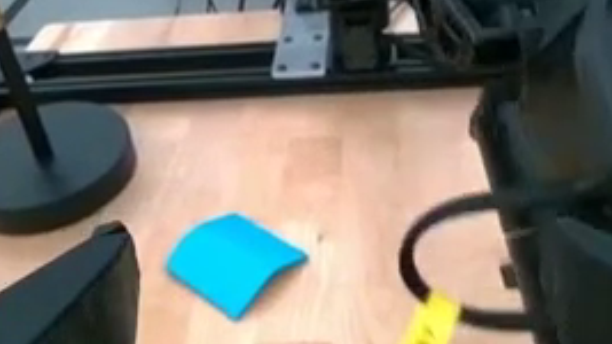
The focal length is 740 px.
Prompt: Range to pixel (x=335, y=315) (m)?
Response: 0.499 m.

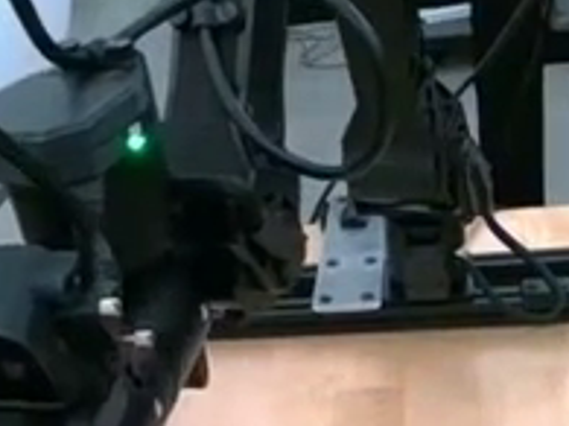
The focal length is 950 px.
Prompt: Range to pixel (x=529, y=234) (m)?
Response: 0.811 m.

